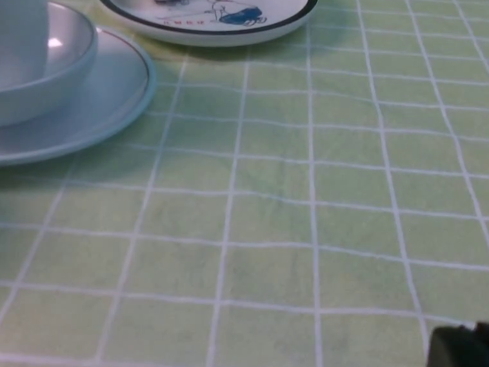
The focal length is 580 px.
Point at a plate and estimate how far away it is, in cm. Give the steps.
Position in the image: (234, 17)
Edge pixels: (109, 10), (313, 10)
Apparent size = 313 − 109 = 204 px
Real size ≈ 16.3 cm
Depth = focal length × real size / apparent size = 580 × 16.3 / 204 = 46.3 cm
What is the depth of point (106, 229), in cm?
31.2
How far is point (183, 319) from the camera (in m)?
0.271
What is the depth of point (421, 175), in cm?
36.6
